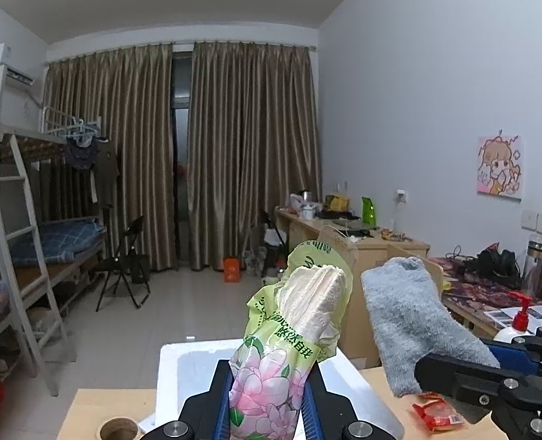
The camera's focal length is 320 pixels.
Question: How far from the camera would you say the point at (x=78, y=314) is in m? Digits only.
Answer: 2.26

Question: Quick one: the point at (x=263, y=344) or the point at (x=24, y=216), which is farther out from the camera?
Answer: point at (x=24, y=216)

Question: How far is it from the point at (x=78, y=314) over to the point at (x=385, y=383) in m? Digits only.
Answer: 2.62

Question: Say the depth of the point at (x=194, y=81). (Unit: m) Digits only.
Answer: 3.30

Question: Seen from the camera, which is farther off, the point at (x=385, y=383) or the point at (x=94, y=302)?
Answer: point at (x=94, y=302)

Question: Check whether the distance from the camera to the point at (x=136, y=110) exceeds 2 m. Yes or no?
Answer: Yes.

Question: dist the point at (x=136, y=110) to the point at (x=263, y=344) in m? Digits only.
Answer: 3.71

